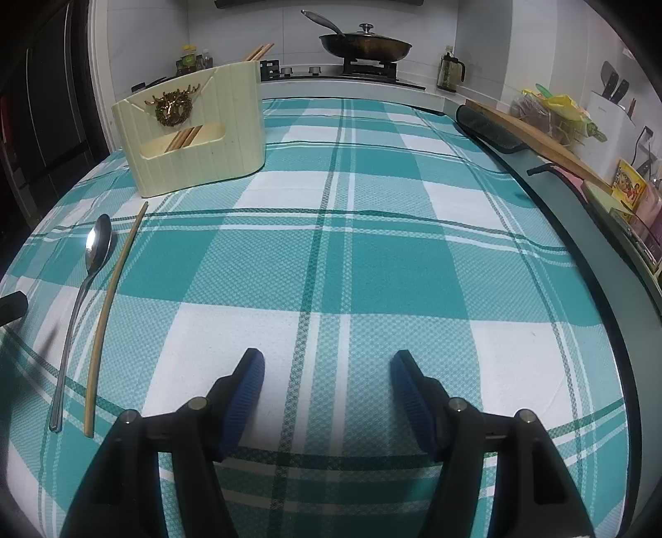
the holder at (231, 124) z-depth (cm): 19.4
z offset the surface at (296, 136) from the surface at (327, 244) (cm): 14.7
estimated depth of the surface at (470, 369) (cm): 11.6
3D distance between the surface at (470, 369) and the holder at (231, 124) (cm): 27.2
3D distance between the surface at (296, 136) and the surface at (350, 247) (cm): 24.9
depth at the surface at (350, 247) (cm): 17.3
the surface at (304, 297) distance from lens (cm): 14.6
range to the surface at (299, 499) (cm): 7.9
